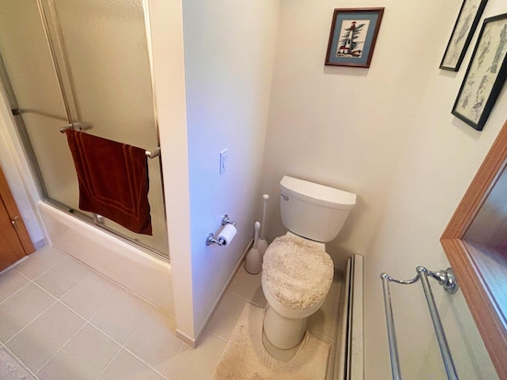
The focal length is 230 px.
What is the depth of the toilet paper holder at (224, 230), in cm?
116.3
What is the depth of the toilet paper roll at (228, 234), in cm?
117.3
